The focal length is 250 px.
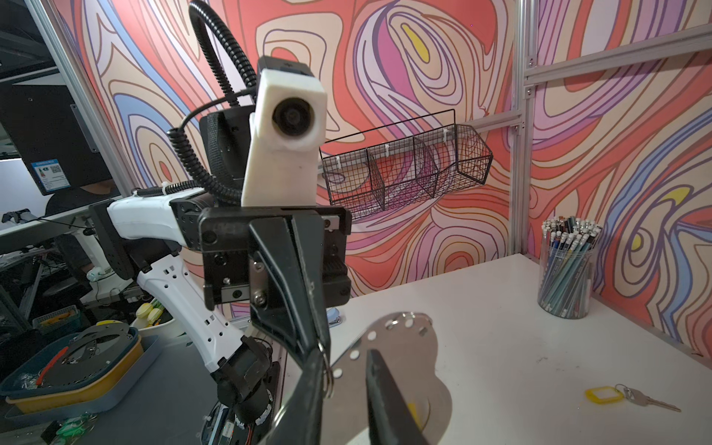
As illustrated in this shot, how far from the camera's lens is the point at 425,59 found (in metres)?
0.615

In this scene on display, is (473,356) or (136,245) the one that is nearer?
(136,245)

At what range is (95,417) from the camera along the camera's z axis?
1.812 feet

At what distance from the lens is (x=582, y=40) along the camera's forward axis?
20.14 inches

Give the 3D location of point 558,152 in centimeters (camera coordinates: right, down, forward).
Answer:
(53.3, -15.9, 61.0)

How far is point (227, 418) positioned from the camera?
47.9cm

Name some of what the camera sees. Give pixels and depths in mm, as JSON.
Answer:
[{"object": "white table", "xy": [500, 327], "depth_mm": 536}]

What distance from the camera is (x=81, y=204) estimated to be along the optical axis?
2.246ft

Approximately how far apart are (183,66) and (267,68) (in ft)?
2.009

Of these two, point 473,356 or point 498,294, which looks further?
point 498,294

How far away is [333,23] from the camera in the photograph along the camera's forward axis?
57.5 centimetres

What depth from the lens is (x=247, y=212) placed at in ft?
0.502

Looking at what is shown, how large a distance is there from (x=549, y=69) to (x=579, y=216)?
0.324 m

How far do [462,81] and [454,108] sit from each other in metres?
0.062

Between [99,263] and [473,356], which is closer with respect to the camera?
[473,356]

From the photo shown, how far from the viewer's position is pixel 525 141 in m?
0.675

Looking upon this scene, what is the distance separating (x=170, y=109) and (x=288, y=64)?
0.625 meters

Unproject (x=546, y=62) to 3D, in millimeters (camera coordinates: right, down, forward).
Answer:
(486, -354, 587)
